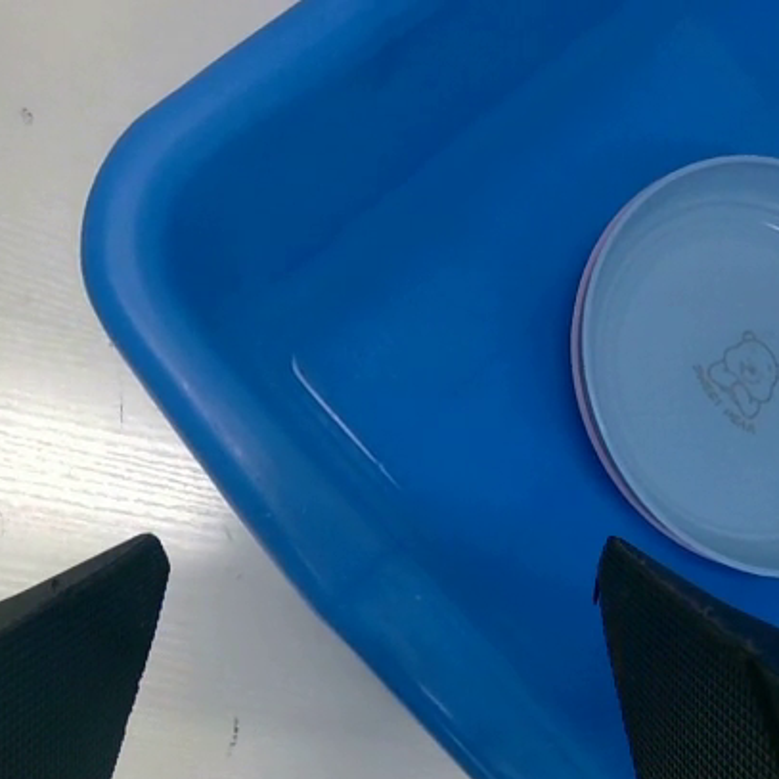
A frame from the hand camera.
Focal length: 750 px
fingertips to the blue plate at (x=762, y=364) ... 290 millimetres
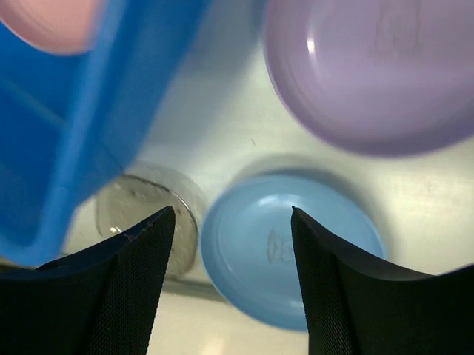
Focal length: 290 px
fingertips to the lavender plate at (x=378, y=74) ... 176 millimetres
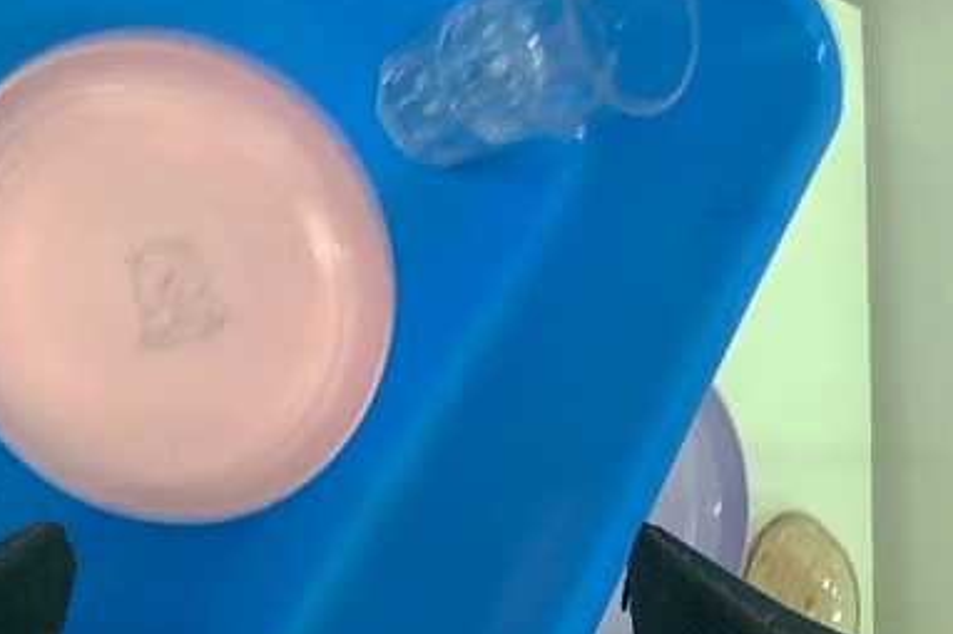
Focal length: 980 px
fingertips to the blue plastic bin at (x=583, y=399) ... 299 millimetres
